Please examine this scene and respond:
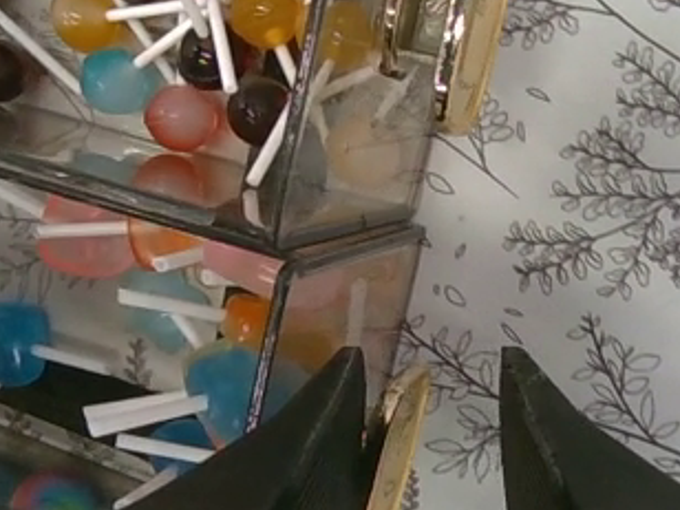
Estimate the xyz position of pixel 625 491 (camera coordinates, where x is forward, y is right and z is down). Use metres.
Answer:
(0.083, 0.028, 0.023)

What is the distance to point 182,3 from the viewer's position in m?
0.179

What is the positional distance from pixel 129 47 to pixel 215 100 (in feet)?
0.082

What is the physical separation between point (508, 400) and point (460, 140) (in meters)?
0.064

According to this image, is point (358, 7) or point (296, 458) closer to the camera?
point (296, 458)

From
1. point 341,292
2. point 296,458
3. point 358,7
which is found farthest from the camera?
point 341,292

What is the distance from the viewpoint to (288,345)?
0.434ft

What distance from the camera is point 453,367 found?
18.3cm

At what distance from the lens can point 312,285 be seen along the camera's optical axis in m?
0.134

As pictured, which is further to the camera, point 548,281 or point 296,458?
point 548,281

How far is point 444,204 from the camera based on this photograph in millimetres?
179

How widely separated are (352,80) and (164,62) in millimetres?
72

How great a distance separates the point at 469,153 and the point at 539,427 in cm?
8.4

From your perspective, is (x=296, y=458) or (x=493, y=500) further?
(x=493, y=500)

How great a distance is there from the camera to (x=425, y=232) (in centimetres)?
18.1

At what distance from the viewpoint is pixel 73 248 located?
0.689ft

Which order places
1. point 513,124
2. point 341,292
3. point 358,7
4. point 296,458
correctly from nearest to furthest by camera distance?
point 296,458
point 358,7
point 341,292
point 513,124

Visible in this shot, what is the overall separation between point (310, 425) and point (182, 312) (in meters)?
0.103

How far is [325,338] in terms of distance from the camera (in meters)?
0.146

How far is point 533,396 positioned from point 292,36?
0.299 ft

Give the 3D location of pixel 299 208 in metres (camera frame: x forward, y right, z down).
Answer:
(0.128, -0.006, -0.007)

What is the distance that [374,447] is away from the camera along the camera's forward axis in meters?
0.151

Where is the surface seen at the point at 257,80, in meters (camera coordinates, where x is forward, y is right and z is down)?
(0.176, -0.016, -0.035)
